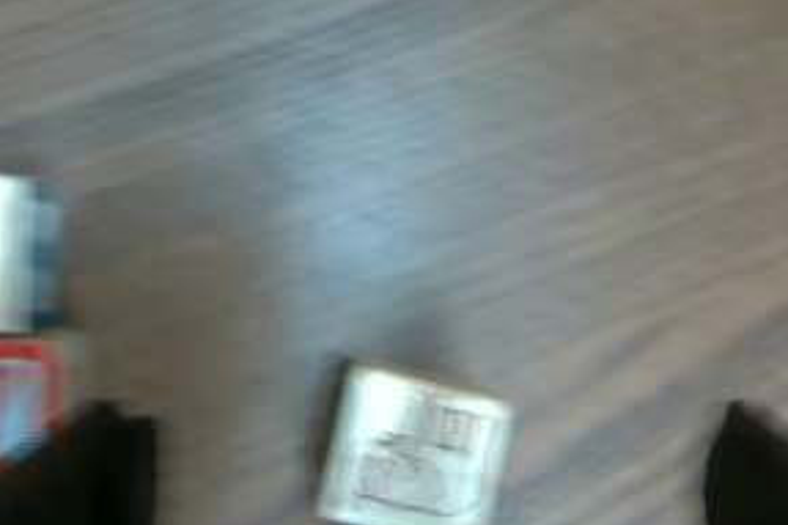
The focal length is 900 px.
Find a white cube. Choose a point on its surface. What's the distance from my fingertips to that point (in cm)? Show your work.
Where the fingertips would meet: at (387, 450), depth ≈ 9.5 cm
White cube: at (421, 432), depth ≈ 17.5 cm
Forward = object depth − fingertip depth = 17.5 − 9.5 = 8.0 cm
Right of the fingertips ≈ 0.6 cm
Down from the fingertips ≈ 2.5 cm
Straight-line distance = √(forward² + right² + down²) = √(8.0² + 0.6² + 2.5²) = 8.4 cm
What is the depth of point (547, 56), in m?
0.222
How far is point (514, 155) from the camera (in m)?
0.218
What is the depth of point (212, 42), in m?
0.209
